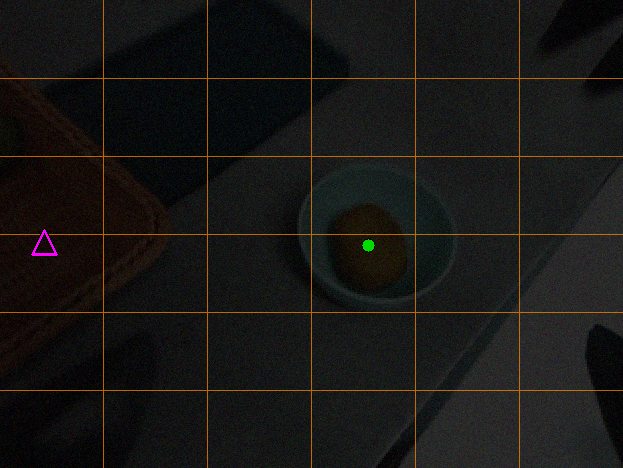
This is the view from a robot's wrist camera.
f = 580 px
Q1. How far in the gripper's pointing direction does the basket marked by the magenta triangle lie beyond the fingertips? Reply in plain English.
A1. The fingertips would draw level with the basket marked by the magenta triangle after a forward move of 28.2 centimetres.

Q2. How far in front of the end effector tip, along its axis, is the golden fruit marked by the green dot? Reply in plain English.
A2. Depth-wise, along the approach, the golden fruit marked by the green dot lies in front of the fingers by 29.8 centimetres.

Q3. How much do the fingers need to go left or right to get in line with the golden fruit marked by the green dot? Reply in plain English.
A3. To be in line with the golden fruit marked by the green dot, the fingertips should slide 0.5 centimetres left.

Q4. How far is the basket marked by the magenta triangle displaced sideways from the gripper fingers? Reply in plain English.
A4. Measured left/right from the fingertips, the basket marked by the magenta triangle sits 23.9 centimetres left.

